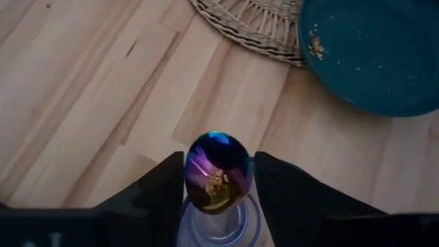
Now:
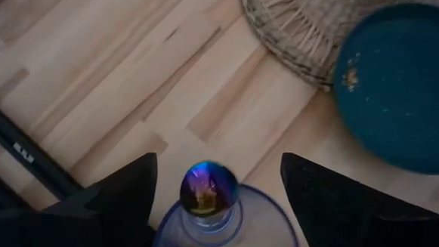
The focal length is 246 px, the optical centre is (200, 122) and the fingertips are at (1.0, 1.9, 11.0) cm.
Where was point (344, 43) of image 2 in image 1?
[300, 17]
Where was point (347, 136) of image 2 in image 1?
[332, 103]
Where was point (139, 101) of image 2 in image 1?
[114, 124]
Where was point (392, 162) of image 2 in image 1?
[389, 113]
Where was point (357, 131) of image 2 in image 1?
[341, 94]
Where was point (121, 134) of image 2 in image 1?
[103, 163]
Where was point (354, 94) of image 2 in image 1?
[325, 61]
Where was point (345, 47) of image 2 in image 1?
[302, 19]
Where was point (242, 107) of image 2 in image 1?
[223, 101]
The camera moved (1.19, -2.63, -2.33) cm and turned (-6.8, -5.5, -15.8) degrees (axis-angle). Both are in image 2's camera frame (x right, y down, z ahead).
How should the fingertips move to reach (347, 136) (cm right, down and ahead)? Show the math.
Same point in image 1: (332, 103)
Lens distortion: small
Corrected for the turn = (332, 103) rotated by (6.8, 5.5, 15.8) degrees = (369, 114)
Shift in x = 369 - 347 = 22 px
Pixels from centre = 369 - 200 = 169 px
Depth = (focal length * move right - pixels from centre * move ahead) / shift = (246 * 1.19 - 169 * (-2.33)) / 22 = (292.74 - (-393.77)) / 22 = 686.51 / 22 = 31.2 cm
Right of the camera ≈ 18.8 cm
Down from the camera ≈ 1.8 cm
From the fingertips = (right, down, depth) - fingertips = (18.8, 1.8, 31.2) - (1.0, 1.9, 11.0) = (17.8, -0.1, 20.2) cm
Between the fingers? no
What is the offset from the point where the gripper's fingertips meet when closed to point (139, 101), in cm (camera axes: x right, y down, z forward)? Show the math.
Same point in image 1: (114, 124)
Lens distortion: small
Corrected for the turn = (114, 124) rotated by (6.8, 5.5, 15.8) degrees = (145, 75)
Shift in y = 75 - 101 = -26 px
Pixels from centre = 75 - 122 = -47 px
Depth = (focal length * move down - pixels from centre * move ahead) / shift = (246 * (-2.63) - (-47) * (-2.33)) / (-26) = (-646.98 - 109.51) / (-26) = -756.49 / (-26) = 29.1 cm
Right of the camera = (x - centre x) * depth / focal length = (139 - 200) * 29.1 / 246 = -7.2 cm
Down from the camera = (y - centre y) * depth / focal length = (101 - 122) * 29.1 / 246 = -2.5 cm
From the fingertips = (right, down, depth) - fingertips = (-7.2, -2.5, 29.1) - (1.0, 1.9, 11.0) = (-8.2, -4.4, 18.1) cm
Between the fingers? no
